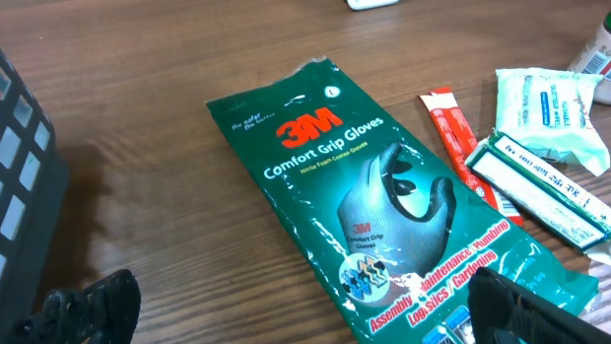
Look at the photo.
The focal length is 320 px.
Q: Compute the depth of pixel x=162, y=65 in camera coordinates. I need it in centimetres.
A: Around 37.2 centimetres.
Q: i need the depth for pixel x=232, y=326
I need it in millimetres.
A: Around 197 millimetres.
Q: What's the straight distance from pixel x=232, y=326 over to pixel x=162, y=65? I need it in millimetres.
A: Around 306 millimetres.
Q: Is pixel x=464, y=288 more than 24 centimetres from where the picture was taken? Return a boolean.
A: False
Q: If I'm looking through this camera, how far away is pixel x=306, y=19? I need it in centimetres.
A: Around 42.7 centimetres.
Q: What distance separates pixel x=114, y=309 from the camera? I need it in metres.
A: Around 0.081 metres.
